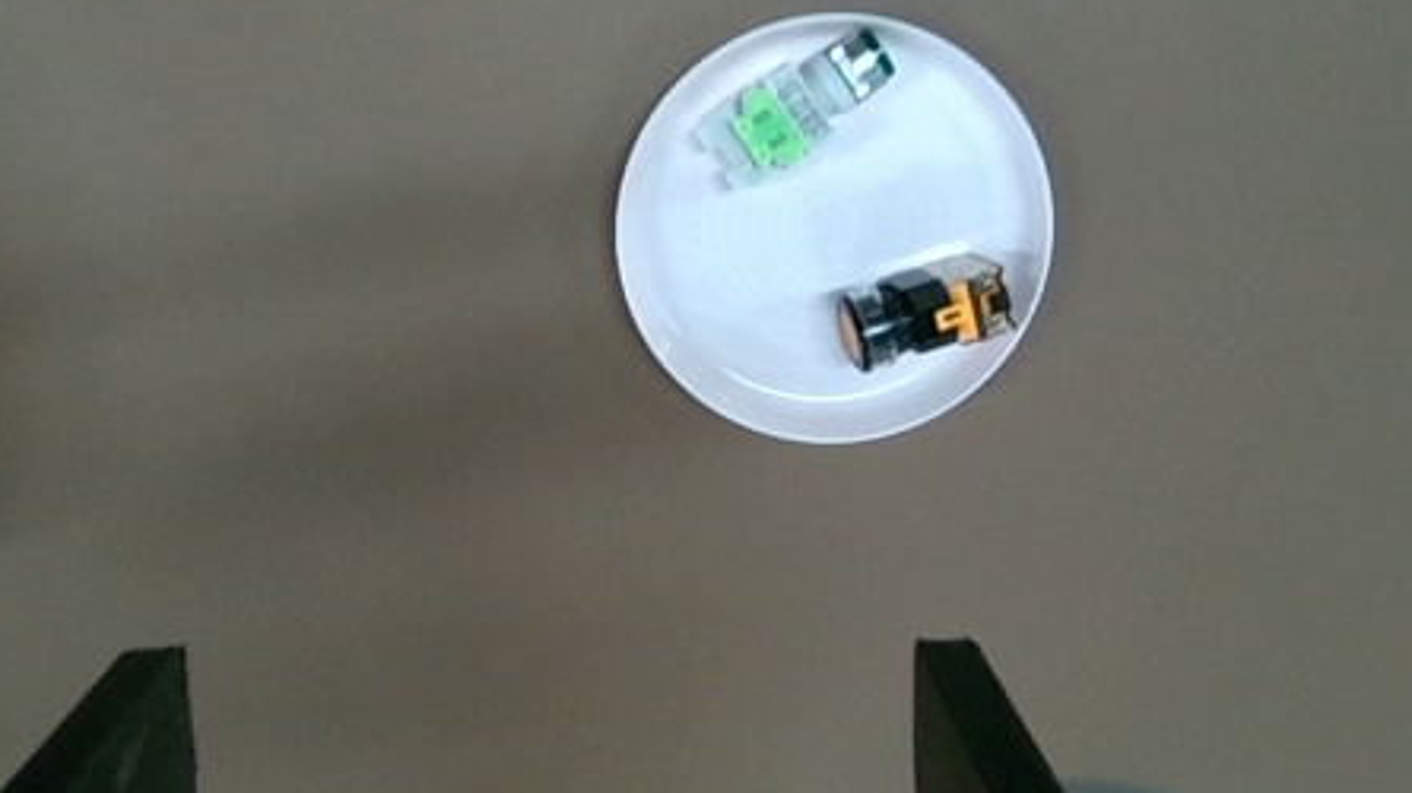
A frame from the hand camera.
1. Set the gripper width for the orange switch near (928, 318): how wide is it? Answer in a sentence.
The real width of the orange switch near (928, 318) is roughly 1.4 inches.
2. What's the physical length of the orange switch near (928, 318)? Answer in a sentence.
Measured end to end, the orange switch near (928, 318) is approximately 2.8 inches.
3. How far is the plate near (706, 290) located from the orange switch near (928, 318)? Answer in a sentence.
Taking depth into account, the plate near (706, 290) and the orange switch near (928, 318) are 3.8 inches apart.
